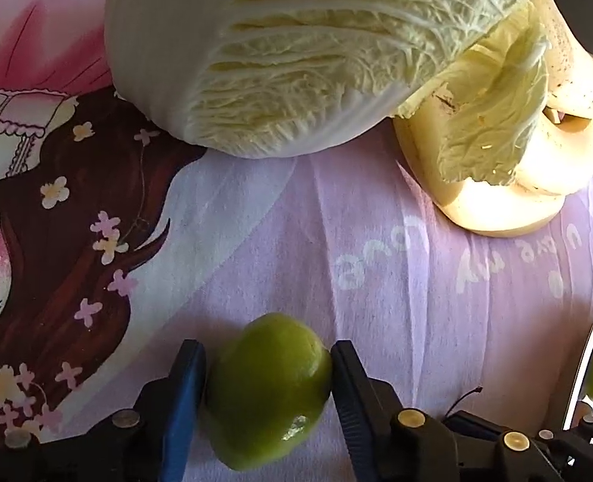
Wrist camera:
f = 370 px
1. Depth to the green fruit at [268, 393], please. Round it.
Depth: 10 centimeters.
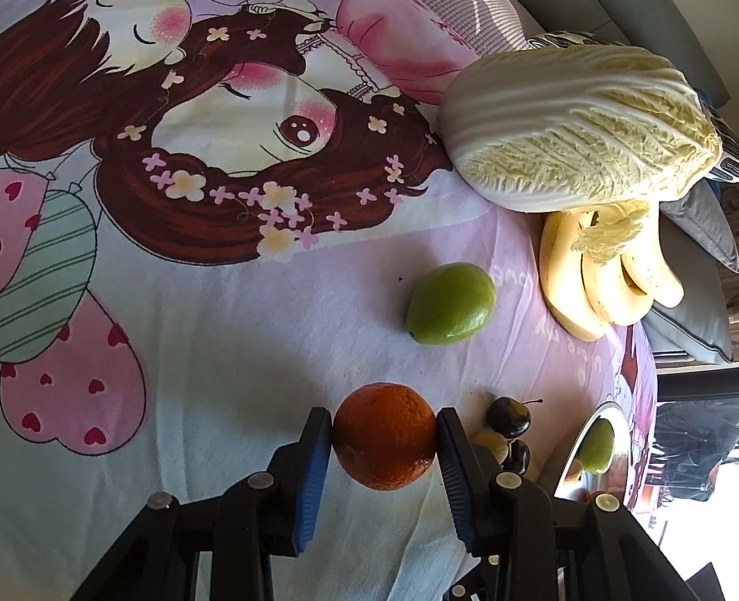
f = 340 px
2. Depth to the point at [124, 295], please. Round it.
Depth: 10 centimeters.
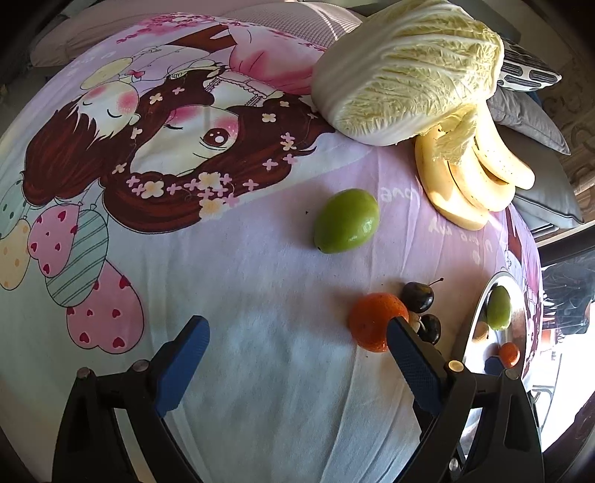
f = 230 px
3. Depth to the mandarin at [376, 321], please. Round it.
Depth: 13 centimeters.
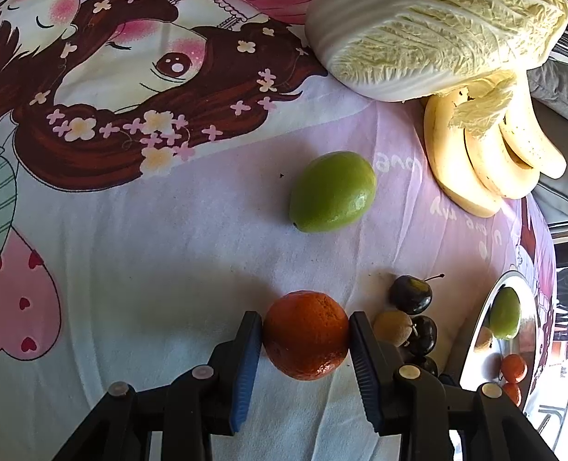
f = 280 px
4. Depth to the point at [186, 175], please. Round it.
Depth: 13 centimeters.
